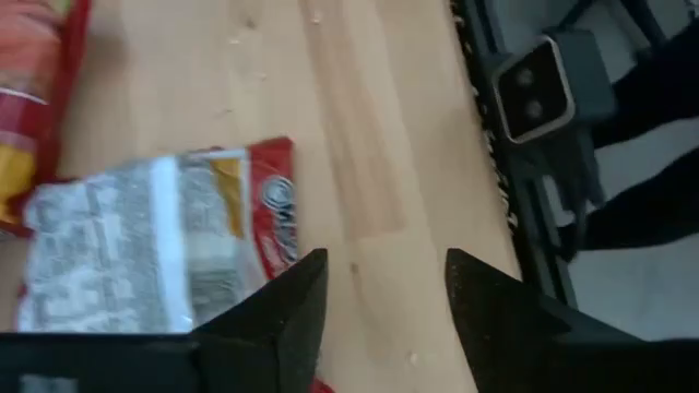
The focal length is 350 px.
Q1. Check whether point 288,64 lies at a greater depth than the silver-and-red packet @ 152,257. Answer in JSON.
A1. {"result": true}

Q2. Farther one, point 464,110 or point 118,98? Answer in JSON.
A2. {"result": "point 464,110"}

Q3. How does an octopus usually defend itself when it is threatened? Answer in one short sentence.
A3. It often squirts a cloud of ink and swims away.

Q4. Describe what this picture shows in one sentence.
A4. A black gripper is held over a light wooden surface with shiny packets on the left and some dark equipment beyond the edge on the right.

Q5. Which of the two, point 247,324 or point 592,200, is further from the camera? Answer in JSON.
A5. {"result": "point 592,200"}

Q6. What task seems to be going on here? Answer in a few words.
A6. Probably picking up a packet

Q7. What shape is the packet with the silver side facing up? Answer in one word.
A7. Rectangular

